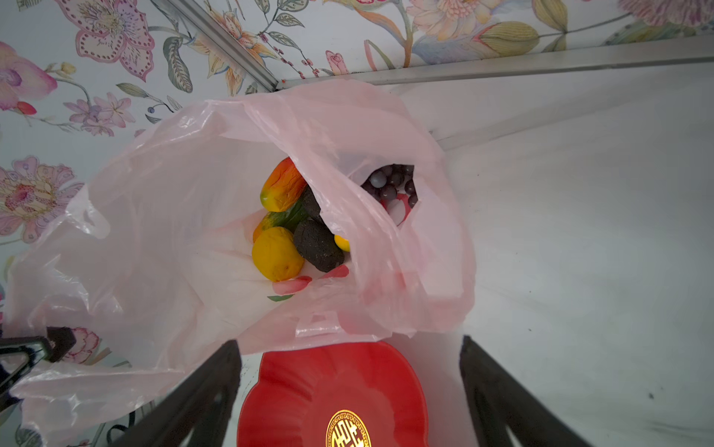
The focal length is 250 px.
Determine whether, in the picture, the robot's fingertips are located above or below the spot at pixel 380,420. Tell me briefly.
The robot's fingertips appear above the spot at pixel 380,420 in the picture.
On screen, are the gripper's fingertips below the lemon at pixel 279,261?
Yes.
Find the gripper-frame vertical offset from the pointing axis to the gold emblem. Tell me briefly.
0.236 m down relative to the gripper axis.
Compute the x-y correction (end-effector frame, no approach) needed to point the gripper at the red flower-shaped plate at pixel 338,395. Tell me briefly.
That's 0.014 m to the left and 0.221 m down.
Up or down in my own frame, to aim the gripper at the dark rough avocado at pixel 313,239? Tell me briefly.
Shift down.
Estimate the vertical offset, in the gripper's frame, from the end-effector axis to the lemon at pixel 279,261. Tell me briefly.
Move the gripper 0.127 m down.
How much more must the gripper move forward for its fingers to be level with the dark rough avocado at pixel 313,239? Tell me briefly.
The dark rough avocado at pixel 313,239 is 0.222 m ahead.
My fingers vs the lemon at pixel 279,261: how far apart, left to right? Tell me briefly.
Probably 0.102 m to the left.
